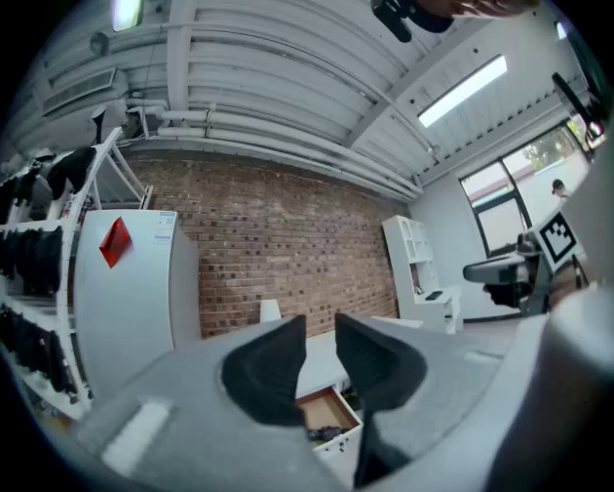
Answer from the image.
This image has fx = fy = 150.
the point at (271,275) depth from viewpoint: 1.2 m
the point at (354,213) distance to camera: 1.8 m
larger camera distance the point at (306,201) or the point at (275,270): The point at (306,201)
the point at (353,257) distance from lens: 1.6 m
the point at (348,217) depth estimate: 1.7 m
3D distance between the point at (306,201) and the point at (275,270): 0.8 m
